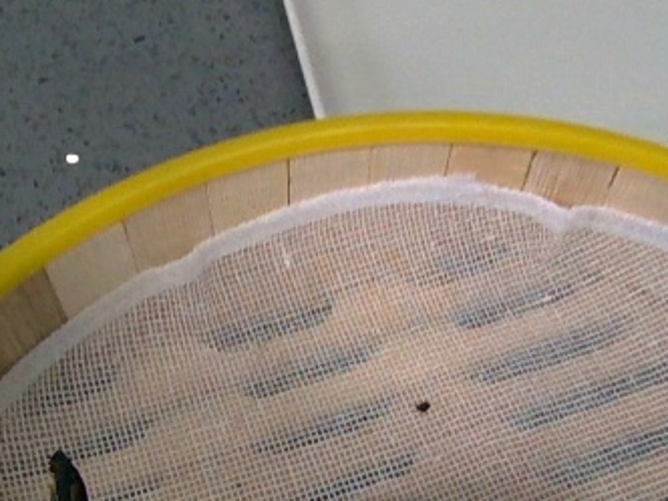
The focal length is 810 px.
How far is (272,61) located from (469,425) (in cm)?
15.9

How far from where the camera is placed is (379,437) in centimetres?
16.1

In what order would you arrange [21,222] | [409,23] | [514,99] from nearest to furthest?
[21,222]
[514,99]
[409,23]

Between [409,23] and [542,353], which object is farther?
[409,23]

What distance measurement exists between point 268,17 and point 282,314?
0.504 feet

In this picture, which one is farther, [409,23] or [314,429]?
[409,23]

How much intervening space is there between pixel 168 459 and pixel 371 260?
0.199 ft

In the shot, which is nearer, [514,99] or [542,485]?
[542,485]

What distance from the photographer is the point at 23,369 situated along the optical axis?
14.7 cm

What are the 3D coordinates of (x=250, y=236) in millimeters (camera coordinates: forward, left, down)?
(168, 17, -3)

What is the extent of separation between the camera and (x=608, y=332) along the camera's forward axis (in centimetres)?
17.6

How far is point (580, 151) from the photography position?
0.167m

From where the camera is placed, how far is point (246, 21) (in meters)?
0.293

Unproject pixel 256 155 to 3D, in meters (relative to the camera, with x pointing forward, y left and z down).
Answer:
(0.161, 0.015, -0.018)

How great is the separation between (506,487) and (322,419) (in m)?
0.039

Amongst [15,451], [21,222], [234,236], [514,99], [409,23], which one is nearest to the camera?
[15,451]

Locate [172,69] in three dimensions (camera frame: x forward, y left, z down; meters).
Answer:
(0.275, 0.053, -0.059)

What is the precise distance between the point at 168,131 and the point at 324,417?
125mm

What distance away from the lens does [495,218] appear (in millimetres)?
178

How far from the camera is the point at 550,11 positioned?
0.307 meters

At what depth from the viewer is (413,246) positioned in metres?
0.179

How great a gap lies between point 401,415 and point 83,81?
16.7 centimetres

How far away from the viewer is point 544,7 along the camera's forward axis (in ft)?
1.012
